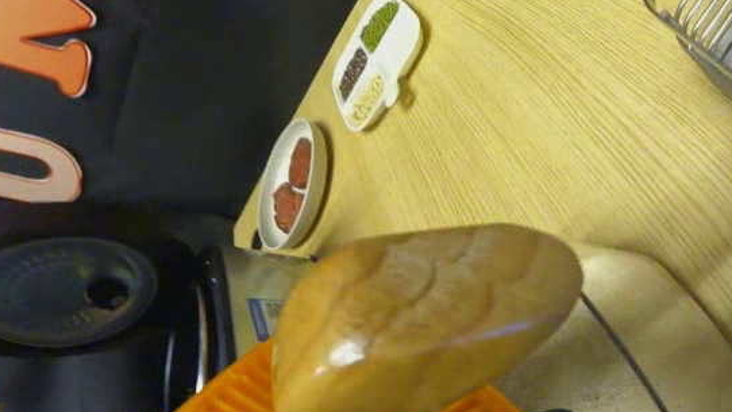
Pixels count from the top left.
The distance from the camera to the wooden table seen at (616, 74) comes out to 21.7 cm.
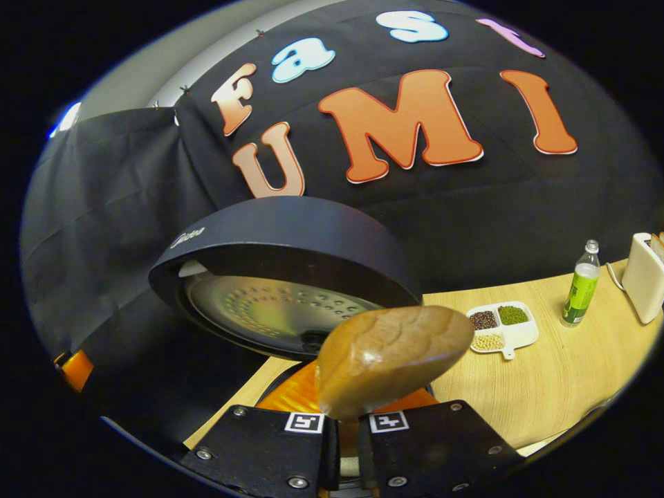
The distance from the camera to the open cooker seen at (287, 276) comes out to 8.2 cm.
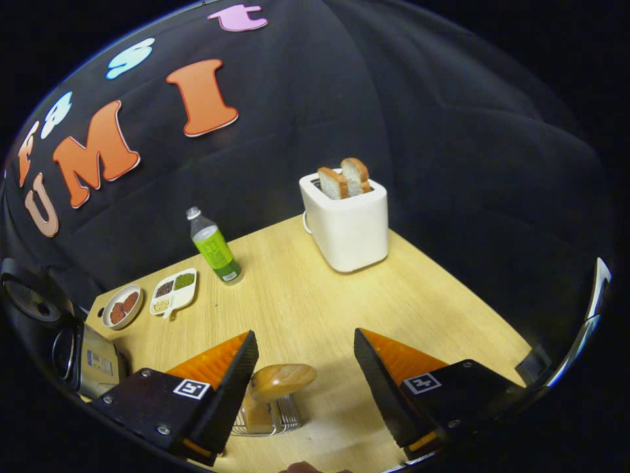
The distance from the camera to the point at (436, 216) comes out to 61.7 cm.
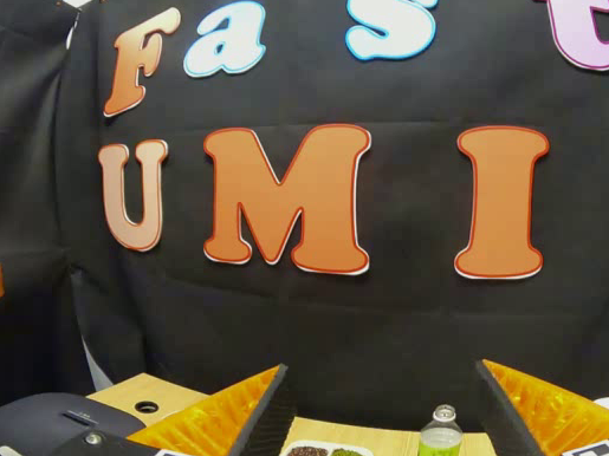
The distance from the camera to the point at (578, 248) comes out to 52.7 cm.
